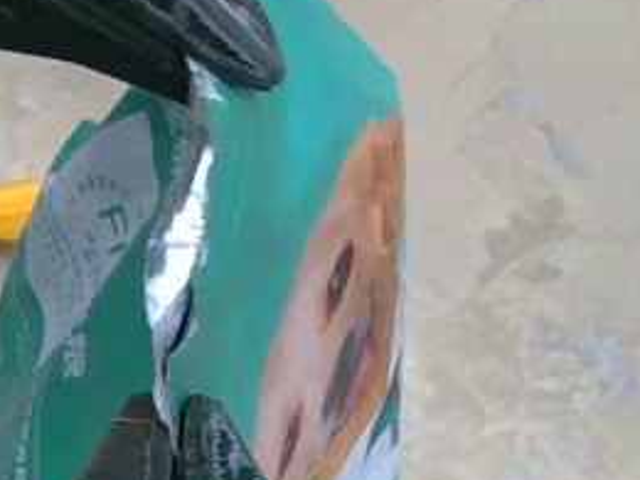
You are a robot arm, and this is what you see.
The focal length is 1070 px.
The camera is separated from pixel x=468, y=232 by 57.9 cm.
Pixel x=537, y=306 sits 58.4 cm from the camera.
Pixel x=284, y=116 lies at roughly 16.7 cm from the camera.
